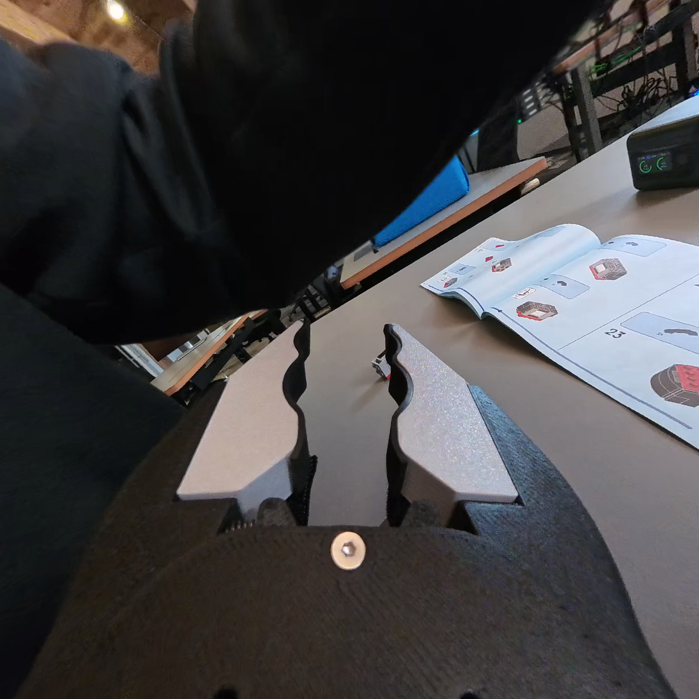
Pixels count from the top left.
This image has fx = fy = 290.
Q1. From the viewpoint of this shot, is the point at (518, 308) under 20 inches away?
A1. yes

Q2. Distance of the point at (328, 219) from the lens? Answer in a sentence.
A2. The z-distance from the camera to the point at (328, 219) is 5.9 inches.

Q3. Find the depth of the point at (647, 355). Answer in a sentence.
A3. The z-distance from the camera to the point at (647, 355) is 6.6 inches.

Q4. How far away does the point at (322, 52) sit from the point where this was shot? Answer in a sentence.
A4. The z-distance from the camera to the point at (322, 52) is 4.1 inches.

Q5. Find the distance between the point at (186, 275) and the camera. Answer in a sentence.
A5. Along the camera's viewing axis, the point at (186, 275) is 7.3 inches out.

Q6. how far between the point at (328, 219) and the point at (526, 252)
Answer in a sentence.
A6. Going straight from the point at (328, 219) to the point at (526, 252) covers 9.7 inches.

Q7. I want to know how far the point at (5, 510) is from the camera. Answer in a sentence.
A7. The point at (5, 510) is at a depth of 5.0 inches.

